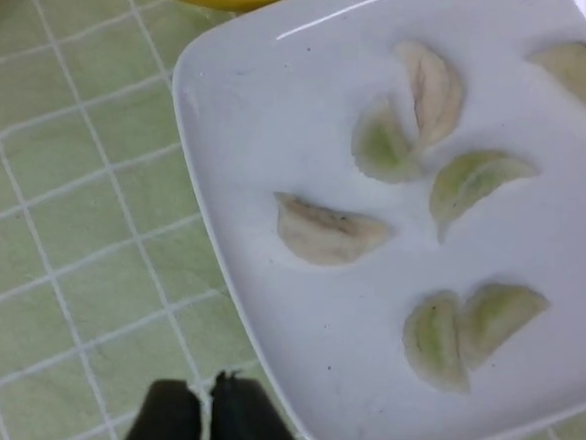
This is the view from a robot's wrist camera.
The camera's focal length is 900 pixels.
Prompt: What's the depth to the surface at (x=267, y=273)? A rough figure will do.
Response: around 0.44 meters

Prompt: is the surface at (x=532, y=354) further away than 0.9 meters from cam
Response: nope

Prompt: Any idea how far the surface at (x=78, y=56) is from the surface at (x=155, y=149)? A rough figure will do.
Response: around 0.07 meters

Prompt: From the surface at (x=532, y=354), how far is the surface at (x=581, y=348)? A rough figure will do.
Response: around 0.02 meters

